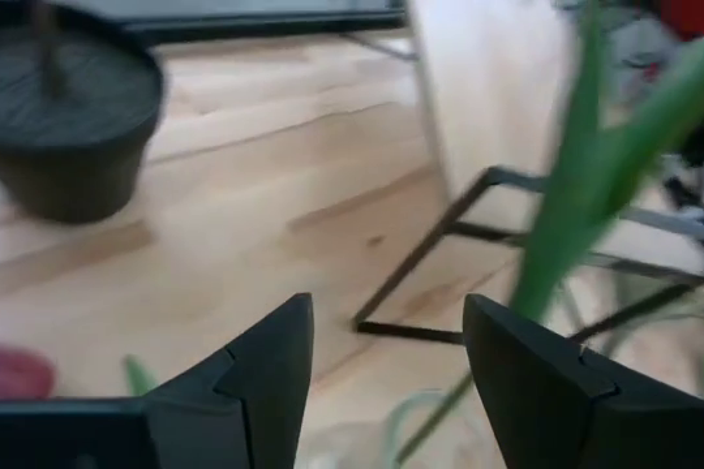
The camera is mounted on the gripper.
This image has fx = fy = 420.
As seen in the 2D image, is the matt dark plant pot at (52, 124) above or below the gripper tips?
The matt dark plant pot at (52, 124) appears above the gripper tips in the 2D image.

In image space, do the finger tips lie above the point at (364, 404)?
Yes.

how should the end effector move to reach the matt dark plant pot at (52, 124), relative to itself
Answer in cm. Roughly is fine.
The displacement from the fingertips to the matt dark plant pot at (52, 124) in the end-effector frame is 18 centimeters to the left, 4 centimeters up and 14 centimeters forward.

